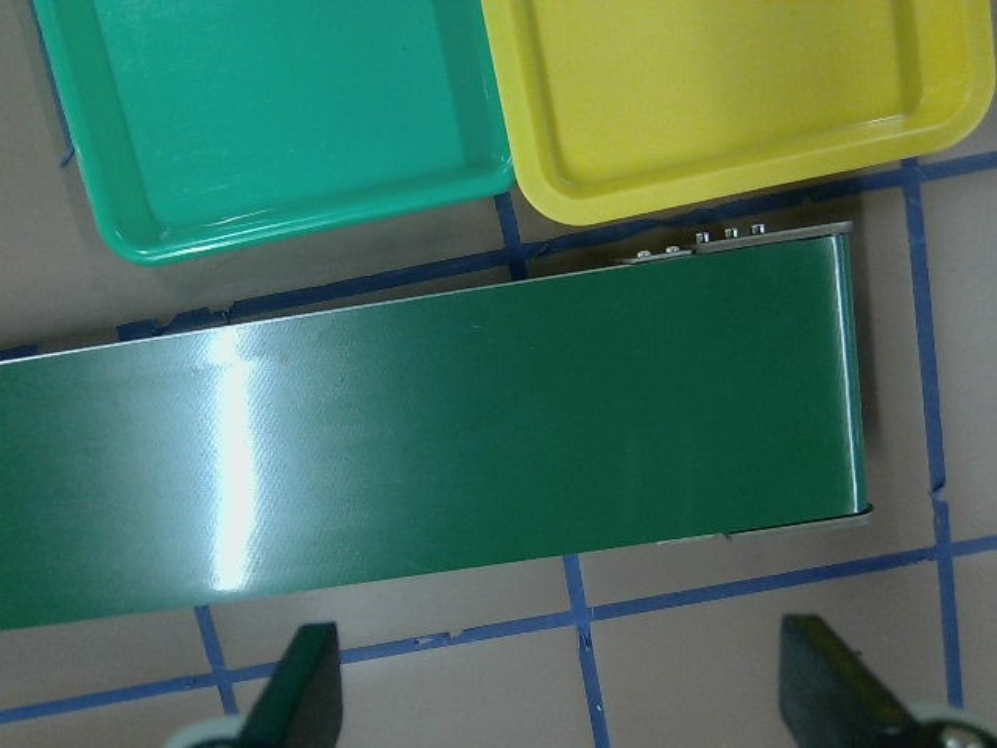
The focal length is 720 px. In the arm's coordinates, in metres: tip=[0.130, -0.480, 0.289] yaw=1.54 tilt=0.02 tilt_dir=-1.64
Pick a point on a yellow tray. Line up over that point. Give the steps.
Yellow tray: pixel (645, 105)
Going straight down, the gripper lands at: (533, 435)
Error right in the picture ≈ 0.070 m
Error up in the picture ≈ 0.181 m
Picture right, in the arm's axes = (cos(yaw), sin(yaw)) = (cos(1.54), sin(1.54)) = (0.031, 1.000)
Picture up, in the arm's axes = (-sin(yaw), cos(yaw)) = (-1.000, 0.031)
Move = error right * picture right + error up * picture up = 0.070 * (0.031, 1.000) + 0.181 * (-1.000, 0.031) = (-0.179, 0.076) m
New position = tip + move = (0.130, -0.480) + (-0.179, 0.076) = (-0.049, -0.404) m
Length of the move = sqrt((-0.179)^2 + 0.076^2) = 0.194 m
Lined up already (within 0.02 m)? 0.194 >= 0.02, so no
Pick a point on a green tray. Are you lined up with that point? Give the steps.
Green tray: pixel (237, 123)
Going straight down, the gripper lands at: (533, 435)
Error right in the picture ≈ -0.168 m
Error up in the picture ≈ 0.178 m
Picture right, in the arm's axes = (cos(yaw), sin(yaw)) = (cos(1.54), sin(1.54)) = (0.031, 1.000)
Picture up, in the arm's axes = (-sin(yaw), cos(yaw)) = (-1.000, 0.031)
Move = error right * picture right + error up * picture up = -0.168 * (0.031, 1.000) + 0.178 * (-1.000, 0.031) = (-0.183, -0.162) m
New position = tip + move = (0.130, -0.480) + (-0.183, -0.162) = (-0.053, -0.642) m
Length of the move = sqrt((-0.183)^2 + (-0.162)^2) = 0.244 m
Lined up (within 0.02 m)? 0.244 >= 0.02, so no
